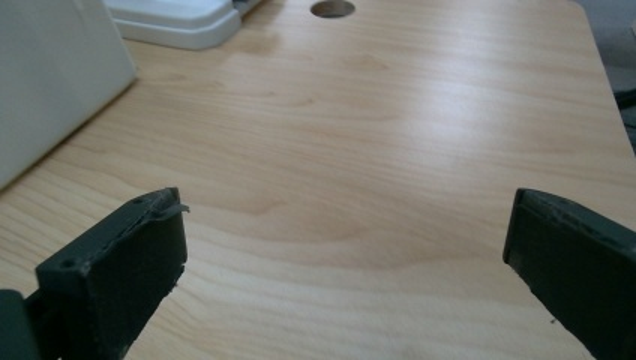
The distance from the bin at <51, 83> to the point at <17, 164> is 5.6 cm.
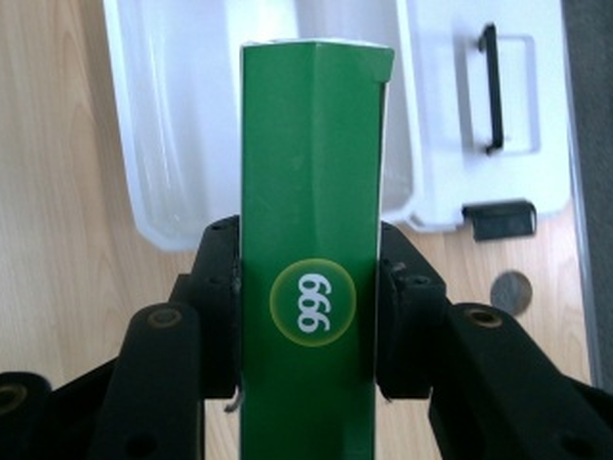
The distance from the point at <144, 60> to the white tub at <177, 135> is 6.7 cm.
